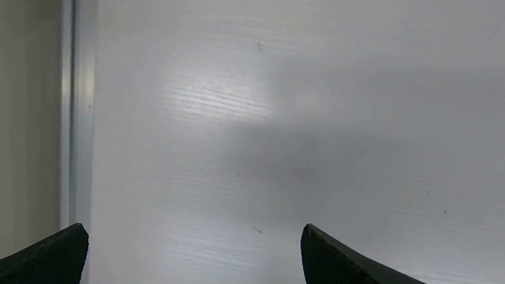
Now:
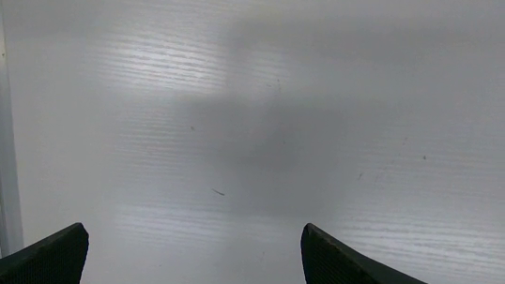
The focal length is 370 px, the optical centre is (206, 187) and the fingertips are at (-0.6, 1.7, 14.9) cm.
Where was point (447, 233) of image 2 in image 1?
out of view
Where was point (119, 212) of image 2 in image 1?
[171, 240]
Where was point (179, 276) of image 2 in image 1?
out of view
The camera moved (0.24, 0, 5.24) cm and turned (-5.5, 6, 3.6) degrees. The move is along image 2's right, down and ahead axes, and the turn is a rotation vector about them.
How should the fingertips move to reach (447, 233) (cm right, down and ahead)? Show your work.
Match in image 1: out of view, so can't triangulate
Estimated depth ≈ 30.8 cm
Right of the camera ≈ 20.3 cm
Down from the camera ≈ 3.9 cm
From the fingertips = (right, down, depth) - fingertips = (20.3, 3.9, 30.8) - (-0.6, 1.7, 14.9) = (20.9, 2.2, 15.9) cm
Is that point where the fingertips would close? no
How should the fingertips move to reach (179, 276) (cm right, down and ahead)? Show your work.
Match in image 1: out of view, so can't triangulate
Estimated depth ≈ 33.9 cm
Right of the camera = (x - centre x) · depth / focal length = (179 - 206) · 33.9 / 370 = -2.5 cm
Down from the camera = (y - centre y) · depth / focal length = (276 - 187) · 33.9 / 370 = 8.2 cm
From the fingertips = (right, down, depth) - fingertips = (-2.5, 8.2, 33.9) - (-0.6, 1.7, 14.9) = (-1.9, 6.5, 19.0) cm
Is that point where the fingertips would close? no
